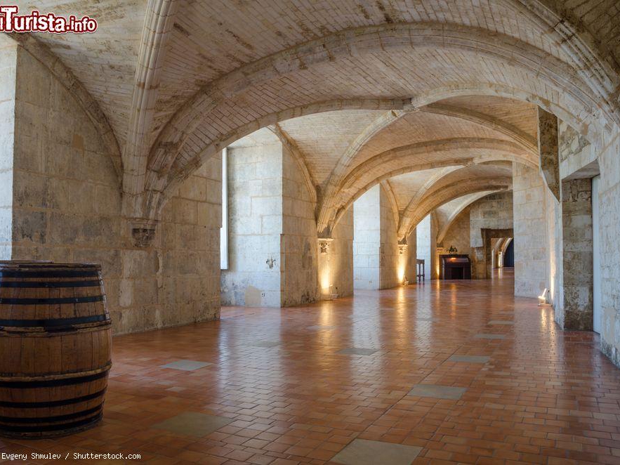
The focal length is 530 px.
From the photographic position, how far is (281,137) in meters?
11.4

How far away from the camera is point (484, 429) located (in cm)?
318

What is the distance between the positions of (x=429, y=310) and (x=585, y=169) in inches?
186

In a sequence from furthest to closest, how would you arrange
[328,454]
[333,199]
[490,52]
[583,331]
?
1. [333,199]
2. [583,331]
3. [490,52]
4. [328,454]

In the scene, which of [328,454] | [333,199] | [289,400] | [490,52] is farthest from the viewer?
[333,199]

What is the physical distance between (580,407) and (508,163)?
42.0ft

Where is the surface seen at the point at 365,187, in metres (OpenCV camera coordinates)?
(1.51, -1.23, 14.35)

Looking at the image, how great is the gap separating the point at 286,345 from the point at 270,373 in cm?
156

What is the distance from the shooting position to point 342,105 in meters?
8.64

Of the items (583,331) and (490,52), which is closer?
(490,52)

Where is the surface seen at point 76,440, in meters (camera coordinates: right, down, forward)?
(-1.33, 1.18, 2.98)

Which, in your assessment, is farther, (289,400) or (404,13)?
(404,13)

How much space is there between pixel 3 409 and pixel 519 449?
2.85m

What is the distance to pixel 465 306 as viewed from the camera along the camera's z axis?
448 inches

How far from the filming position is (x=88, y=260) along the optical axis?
685 centimetres

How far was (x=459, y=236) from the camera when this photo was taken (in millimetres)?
28563

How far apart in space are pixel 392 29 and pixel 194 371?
4.33 meters

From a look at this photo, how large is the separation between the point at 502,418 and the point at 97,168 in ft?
19.2

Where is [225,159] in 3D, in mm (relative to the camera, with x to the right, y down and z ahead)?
(-1948, -1679, 12135)

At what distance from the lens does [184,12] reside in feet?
18.4

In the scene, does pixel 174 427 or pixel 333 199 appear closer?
pixel 174 427

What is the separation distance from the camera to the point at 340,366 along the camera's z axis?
5.11 meters

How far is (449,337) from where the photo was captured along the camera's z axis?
6908mm
